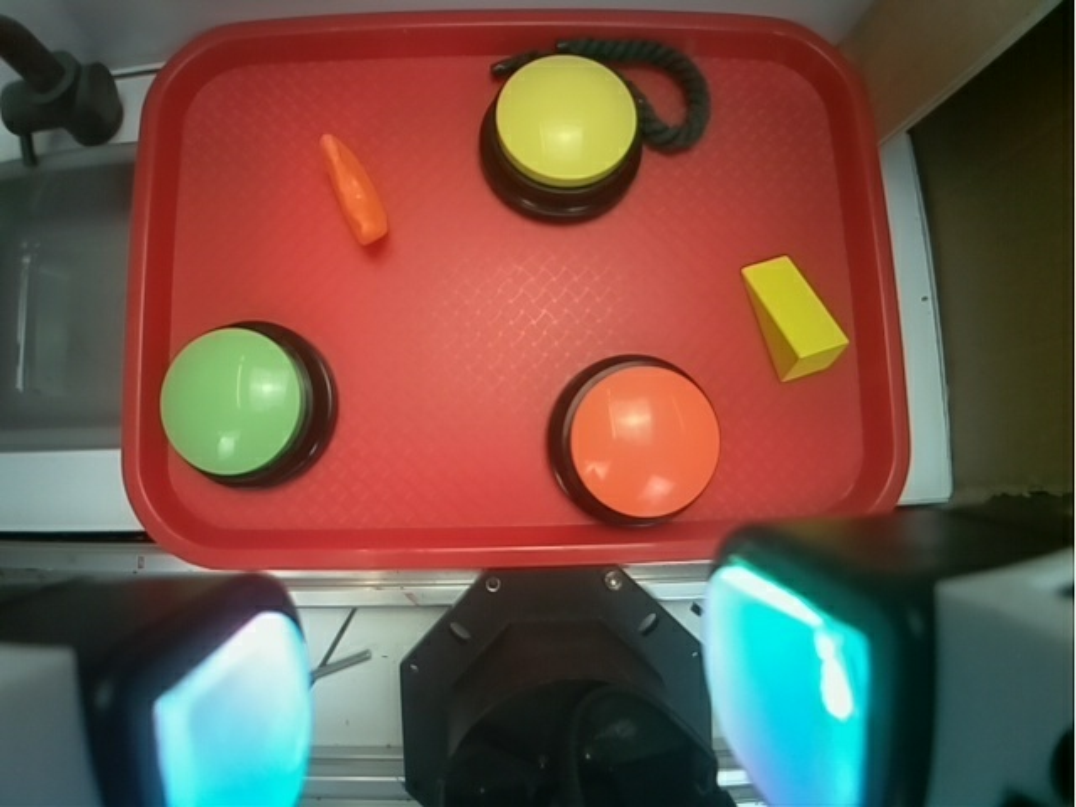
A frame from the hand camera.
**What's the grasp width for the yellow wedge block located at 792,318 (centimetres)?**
Probably around 3.6 cm.

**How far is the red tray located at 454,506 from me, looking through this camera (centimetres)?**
I'd estimate 30.1 cm.

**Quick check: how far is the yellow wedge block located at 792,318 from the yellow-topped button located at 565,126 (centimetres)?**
Somewhere around 15.9 cm.

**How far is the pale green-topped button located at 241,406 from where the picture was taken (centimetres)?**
Looks like 26.1 cm.

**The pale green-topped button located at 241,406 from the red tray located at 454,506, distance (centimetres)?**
Somewhere around 11.9 cm.

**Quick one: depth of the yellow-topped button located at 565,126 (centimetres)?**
Roughly 28.7 cm.

